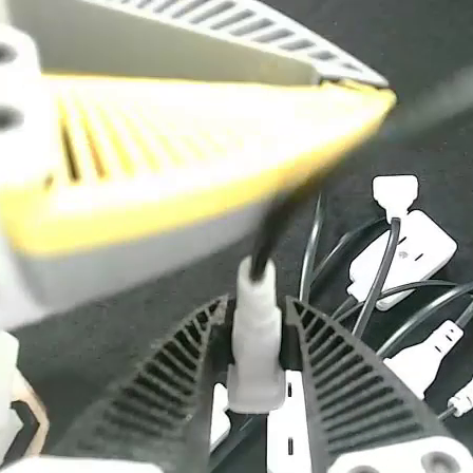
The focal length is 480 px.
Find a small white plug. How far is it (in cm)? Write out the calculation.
Pixel: (256, 380)
Edges: (232, 335), (281, 335)
Span in pixels = 281 - 232 = 49 px
Real span ≈ 1.2 cm
Distance = focal length * real span / span in pixels = 480 * 1.2 / 49 = 11.8 cm
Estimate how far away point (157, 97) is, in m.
0.070
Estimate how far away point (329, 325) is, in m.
0.115
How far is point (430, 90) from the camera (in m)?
0.317
